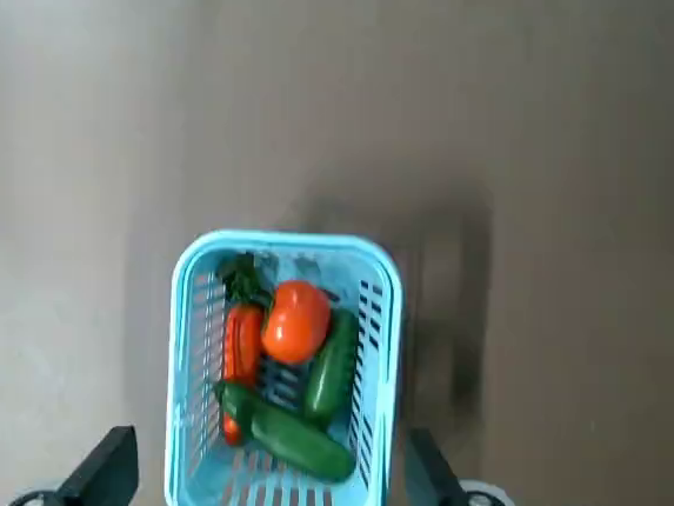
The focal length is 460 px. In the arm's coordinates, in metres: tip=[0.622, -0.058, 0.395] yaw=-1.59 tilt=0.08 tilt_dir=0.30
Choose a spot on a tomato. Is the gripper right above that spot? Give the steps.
Tomato: at (294, 323)
Where the gripper would land: (300, 314)
Gap right in the image ~ -0.006 m
Gap up in the image ~ -0.008 m
Image right, in the arm's axes = (cos(yaw), sin(yaw)) = (cos(-1.59), sin(-1.59)) = (-0.019, -1.000)
Image up, in the arm's axes = (-sin(yaw), cos(yaw)) = (1.000, -0.019)
Move = gap right * image right + gap up * image up = -0.006 * (-0.019, -1.000) + (-0.008) * (1.000, -0.019) = (-0.008, 0.006) m
New position = tip + move = (0.622, -0.058) + (-0.008, 0.006) = (0.614, -0.052) m
Length of the move = sqrt((-0.008)**2 + 0.006**2) = 0.010 m
Lined up (within 0.02 m)? 0.010 < 0.02, so yes
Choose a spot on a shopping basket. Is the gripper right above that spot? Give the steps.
Shopping basket: at (195, 459)
Where the gripper would land: (300, 314)
Gap right in the image ~ -0.103 m
Gap up in the image ~ -0.141 m
Image right, in the arm's axes = (cos(yaw), sin(yaw)) = (cos(-1.59), sin(-1.59)) = (-0.019, -1.000)
Image up, in the arm's axes = (-sin(yaw), cos(yaw)) = (1.000, -0.019)
Move = gap right * image right + gap up * image up = -0.103 * (-0.019, -1.000) + (-0.141) * (1.000, -0.019) = (-0.139, 0.106) m
New position = tip + move = (0.622, -0.058) + (-0.139, 0.106) = (0.483, 0.048) m
Length of the move = sqrt((-0.139)**2 + 0.106**2) = 0.175 m
Lined up (within 0.02 m)? 0.175 >= 0.02, so no
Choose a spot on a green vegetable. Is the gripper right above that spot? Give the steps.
Green vegetable: at (300, 439)
Where the gripper would land: (300, 314)
Gap right in the image ~ 0.000 m
Gap up in the image ~ -0.131 m
Image right, in the arm's axes = (cos(yaw), sin(yaw)) = (cos(-1.59), sin(-1.59)) = (-0.019, -1.000)
Image up, in the arm's axes = (-sin(yaw), cos(yaw)) = (1.000, -0.019)
Move = gap right * image right + gap up * image up = 0.000 * (-0.019, -1.000) + (-0.131) * (1.000, -0.019) = (-0.131, 0.002) m
New position = tip + move = (0.622, -0.058) + (-0.131, 0.002) = (0.491, -0.056) m
Length of the move = sqrt((-0.131)**2 + 0.002**2) = 0.131 m
Lined up (within 0.02 m)? 0.131 >= 0.02, so no
